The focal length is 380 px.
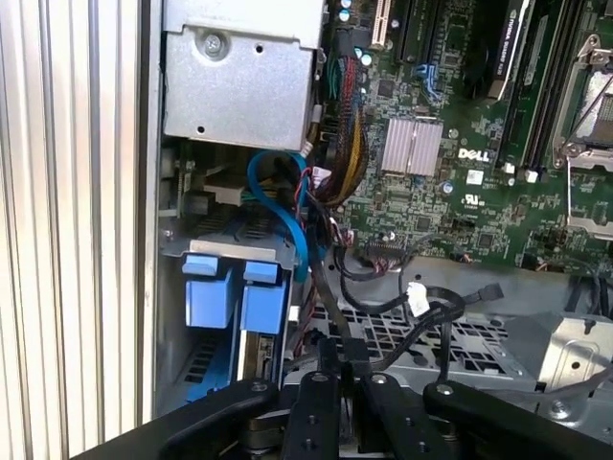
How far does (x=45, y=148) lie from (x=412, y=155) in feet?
0.800

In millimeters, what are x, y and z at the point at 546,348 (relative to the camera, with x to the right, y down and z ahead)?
(171, 82, 269)

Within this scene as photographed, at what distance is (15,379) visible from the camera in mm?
200

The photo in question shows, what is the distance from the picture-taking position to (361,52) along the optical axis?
29.0 centimetres

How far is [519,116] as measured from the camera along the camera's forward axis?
28.9 cm

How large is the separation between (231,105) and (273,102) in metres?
0.019

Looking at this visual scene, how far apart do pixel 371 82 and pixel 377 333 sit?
204 mm

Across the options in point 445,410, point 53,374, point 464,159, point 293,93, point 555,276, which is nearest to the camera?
point 445,410

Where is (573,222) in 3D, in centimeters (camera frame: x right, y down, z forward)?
(20.9, -0.9, 29.4)

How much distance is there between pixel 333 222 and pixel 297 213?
0.042 meters

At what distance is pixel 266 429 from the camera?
0.100 meters

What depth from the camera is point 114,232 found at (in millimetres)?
177

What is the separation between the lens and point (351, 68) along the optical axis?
22.7 cm

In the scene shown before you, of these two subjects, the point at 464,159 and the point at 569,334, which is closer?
the point at 569,334

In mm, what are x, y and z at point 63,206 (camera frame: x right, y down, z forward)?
(-112, -13, 173)

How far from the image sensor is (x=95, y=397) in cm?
20.3

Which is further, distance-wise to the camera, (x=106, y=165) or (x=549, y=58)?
(x=549, y=58)

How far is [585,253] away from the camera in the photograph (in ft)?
1.091

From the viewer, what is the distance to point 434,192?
12.58 inches

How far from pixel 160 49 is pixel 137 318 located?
0.128 meters

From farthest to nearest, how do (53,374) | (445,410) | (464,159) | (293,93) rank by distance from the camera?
(464,159)
(53,374)
(293,93)
(445,410)

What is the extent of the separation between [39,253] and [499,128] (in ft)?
1.067
